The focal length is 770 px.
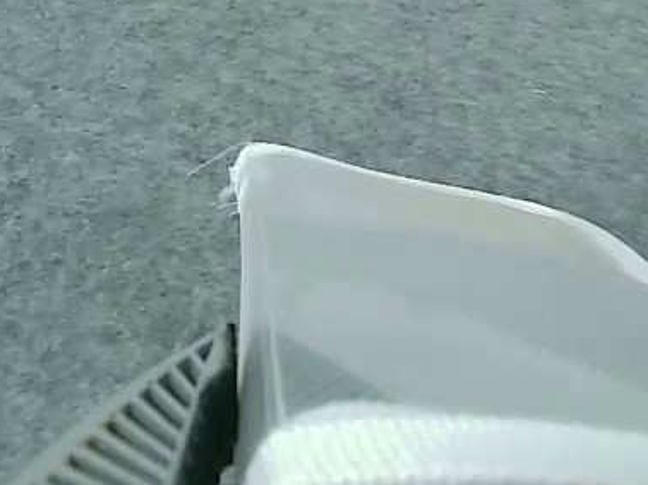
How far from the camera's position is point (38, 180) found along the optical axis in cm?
27.4

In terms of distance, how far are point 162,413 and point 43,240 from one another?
6.69 inches

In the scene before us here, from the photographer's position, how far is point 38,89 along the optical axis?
0.302 m

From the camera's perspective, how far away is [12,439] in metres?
0.221

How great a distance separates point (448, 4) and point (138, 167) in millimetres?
175

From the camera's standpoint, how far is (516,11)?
1.211ft

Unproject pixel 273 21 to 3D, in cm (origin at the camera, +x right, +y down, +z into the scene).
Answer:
(-2.3, -9.9, 34.6)

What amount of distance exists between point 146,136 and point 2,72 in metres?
0.067

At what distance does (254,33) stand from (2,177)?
12.5 cm

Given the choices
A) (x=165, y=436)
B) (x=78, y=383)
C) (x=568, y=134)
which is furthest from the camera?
(x=568, y=134)

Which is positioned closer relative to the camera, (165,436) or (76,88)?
(165,436)

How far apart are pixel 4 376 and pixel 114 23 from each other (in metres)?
0.167

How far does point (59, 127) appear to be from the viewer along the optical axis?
291mm

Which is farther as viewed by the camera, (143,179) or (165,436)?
(143,179)

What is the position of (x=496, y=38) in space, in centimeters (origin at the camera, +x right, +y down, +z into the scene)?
(7.9, -9.4, 35.5)

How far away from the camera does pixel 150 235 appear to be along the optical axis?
26.6cm

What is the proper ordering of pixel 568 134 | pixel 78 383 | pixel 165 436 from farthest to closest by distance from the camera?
pixel 568 134 → pixel 78 383 → pixel 165 436

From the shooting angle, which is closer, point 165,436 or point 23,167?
point 165,436

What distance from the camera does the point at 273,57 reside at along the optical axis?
1.080 feet

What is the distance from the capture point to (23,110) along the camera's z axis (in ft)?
0.968

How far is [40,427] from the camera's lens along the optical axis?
8.82 inches

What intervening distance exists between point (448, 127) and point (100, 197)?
139 mm

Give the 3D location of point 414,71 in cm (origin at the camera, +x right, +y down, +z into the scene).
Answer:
(3.9, -7.4, 33.4)
